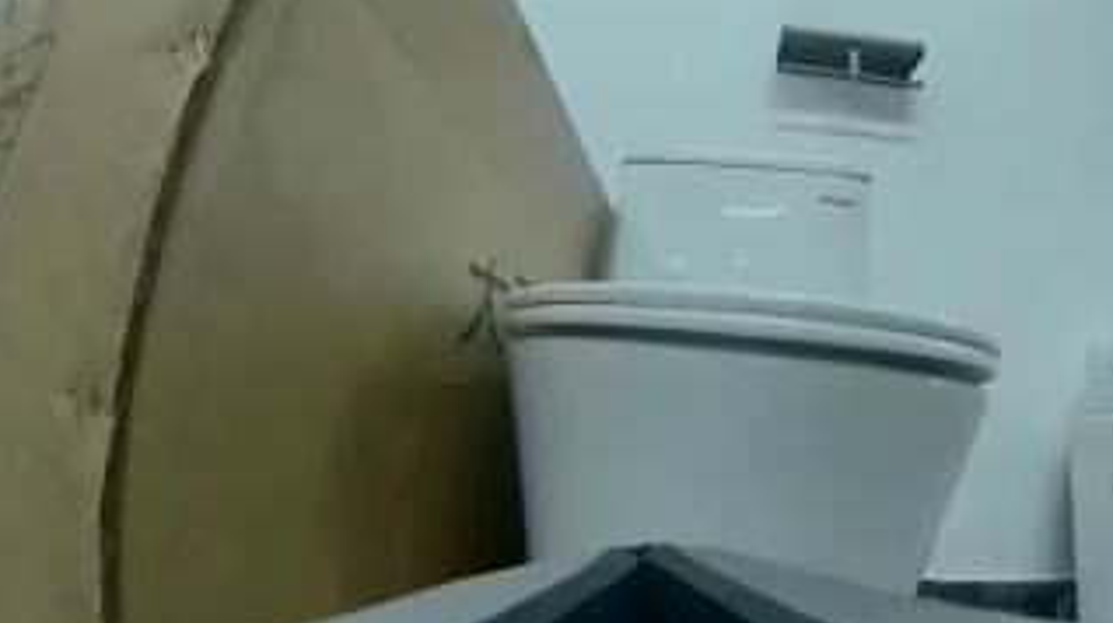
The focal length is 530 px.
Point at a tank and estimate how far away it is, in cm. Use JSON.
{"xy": [698, 222], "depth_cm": 74.1}
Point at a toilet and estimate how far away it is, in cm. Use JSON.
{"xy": [722, 393], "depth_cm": 24.9}
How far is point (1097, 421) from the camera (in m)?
0.69
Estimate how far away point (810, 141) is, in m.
1.01
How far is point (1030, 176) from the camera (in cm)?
93.4
